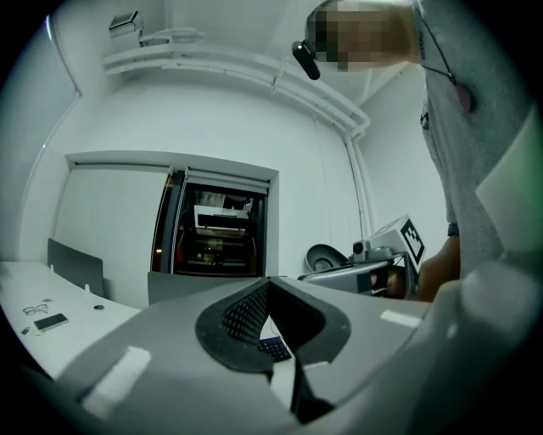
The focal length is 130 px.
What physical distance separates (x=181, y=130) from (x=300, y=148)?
1.05 m

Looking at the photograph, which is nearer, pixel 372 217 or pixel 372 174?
pixel 372 217

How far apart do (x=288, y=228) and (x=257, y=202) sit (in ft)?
1.49

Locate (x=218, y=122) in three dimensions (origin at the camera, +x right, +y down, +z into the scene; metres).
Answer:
(-0.417, -0.763, 0.887)

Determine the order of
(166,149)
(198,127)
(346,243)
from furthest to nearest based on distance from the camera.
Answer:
(346,243) > (198,127) > (166,149)

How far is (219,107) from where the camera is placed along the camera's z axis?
3.035 feet

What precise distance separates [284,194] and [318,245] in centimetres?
48.8

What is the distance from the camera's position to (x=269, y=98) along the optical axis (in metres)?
1.20

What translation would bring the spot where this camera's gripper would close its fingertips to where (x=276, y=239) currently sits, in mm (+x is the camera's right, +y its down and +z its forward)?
(44, 123, 808)

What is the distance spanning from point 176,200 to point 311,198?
43.69 inches

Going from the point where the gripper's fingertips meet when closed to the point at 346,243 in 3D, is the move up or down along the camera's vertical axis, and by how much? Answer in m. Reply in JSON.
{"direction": "down", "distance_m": 0.236}

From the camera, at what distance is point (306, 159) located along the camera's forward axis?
3.795 feet

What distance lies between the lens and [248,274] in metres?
1.02

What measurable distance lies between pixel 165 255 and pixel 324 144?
6.257 feet

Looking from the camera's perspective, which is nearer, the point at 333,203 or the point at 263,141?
the point at 263,141

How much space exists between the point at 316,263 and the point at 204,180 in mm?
1124

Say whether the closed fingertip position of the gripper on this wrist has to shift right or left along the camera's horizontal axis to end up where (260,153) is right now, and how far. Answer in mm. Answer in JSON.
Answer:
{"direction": "left", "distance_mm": 72}

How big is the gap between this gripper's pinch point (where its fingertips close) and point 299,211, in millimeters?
916

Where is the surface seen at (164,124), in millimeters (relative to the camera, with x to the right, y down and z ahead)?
(-823, -712, 710)

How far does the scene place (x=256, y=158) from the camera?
37.00 inches

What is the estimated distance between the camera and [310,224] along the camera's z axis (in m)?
1.01

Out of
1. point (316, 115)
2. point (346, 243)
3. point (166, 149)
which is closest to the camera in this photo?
point (166, 149)

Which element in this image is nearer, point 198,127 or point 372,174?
point 198,127

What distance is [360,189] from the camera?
1395 mm

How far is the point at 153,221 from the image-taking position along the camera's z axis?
718mm

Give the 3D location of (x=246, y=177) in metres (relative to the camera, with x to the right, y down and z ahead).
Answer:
(-0.196, -0.330, 1.085)

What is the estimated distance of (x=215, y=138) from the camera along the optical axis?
2.768 feet
